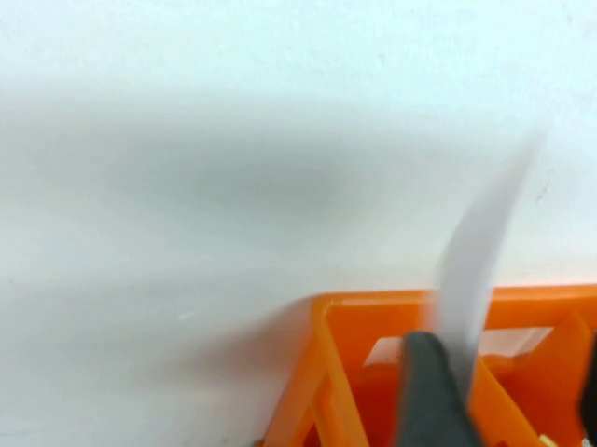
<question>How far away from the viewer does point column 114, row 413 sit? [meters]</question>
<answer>about 0.277 meters</answer>
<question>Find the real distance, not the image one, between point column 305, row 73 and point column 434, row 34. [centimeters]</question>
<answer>about 3.9 centimeters</answer>
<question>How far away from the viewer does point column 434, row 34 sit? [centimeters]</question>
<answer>about 16.6 centimeters</answer>
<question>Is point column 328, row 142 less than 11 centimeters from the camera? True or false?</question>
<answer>false</answer>
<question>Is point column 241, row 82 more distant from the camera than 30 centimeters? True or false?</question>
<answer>false</answer>
